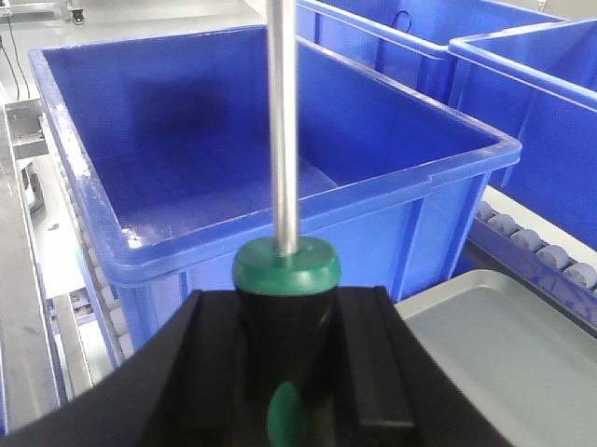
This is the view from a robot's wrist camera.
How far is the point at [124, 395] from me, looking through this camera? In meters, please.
0.071 m

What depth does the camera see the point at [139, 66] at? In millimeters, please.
648 mm

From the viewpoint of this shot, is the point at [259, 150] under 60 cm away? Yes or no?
No

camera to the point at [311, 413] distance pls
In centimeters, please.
10.0 cm

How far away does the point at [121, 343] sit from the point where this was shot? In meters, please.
0.428 m

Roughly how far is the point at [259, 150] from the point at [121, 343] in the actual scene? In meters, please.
0.381 m

